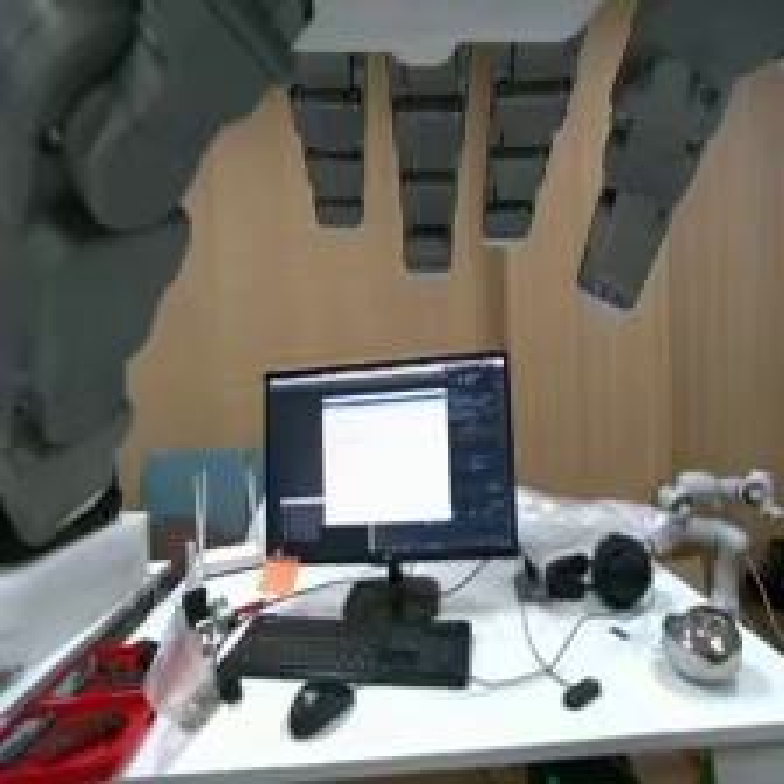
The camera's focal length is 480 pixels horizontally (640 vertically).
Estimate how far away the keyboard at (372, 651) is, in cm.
89.3
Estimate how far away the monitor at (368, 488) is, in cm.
104.6
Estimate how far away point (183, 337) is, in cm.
280.6
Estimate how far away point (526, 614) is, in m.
0.963
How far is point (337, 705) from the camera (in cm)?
72.5
